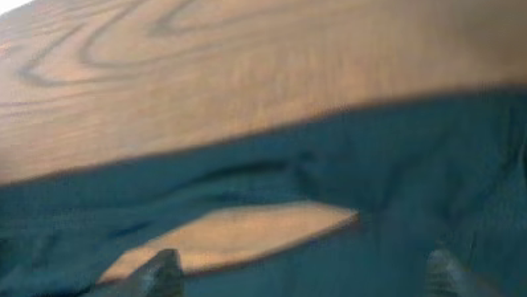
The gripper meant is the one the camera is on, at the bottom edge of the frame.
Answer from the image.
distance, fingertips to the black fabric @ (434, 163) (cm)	21.9
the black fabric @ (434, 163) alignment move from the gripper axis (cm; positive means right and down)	8.9, 7.4
